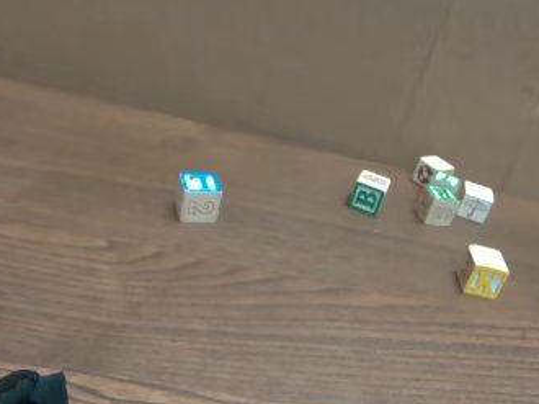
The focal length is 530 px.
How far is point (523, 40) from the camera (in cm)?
57.0
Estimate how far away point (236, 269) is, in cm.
39.3
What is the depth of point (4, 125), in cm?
49.0
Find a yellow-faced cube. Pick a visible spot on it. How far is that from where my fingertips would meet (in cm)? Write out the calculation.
Where the fingertips would meet: pixel (306, 403), depth: about 9.5 cm
Yellow-faced cube: pixel (484, 272), depth: about 43.2 cm
Ahead = object depth - fingertip depth = 43.2 - 9.5 = 33.7 cm
Right of the fingertips: about 14.2 cm
Down from the fingertips: about 1.2 cm
Total distance = sqrt(ahead^2 + right^2 + down^2) = sqrt(33.7^2 + 14.2^2 + 1.2^2) = 36.6 cm
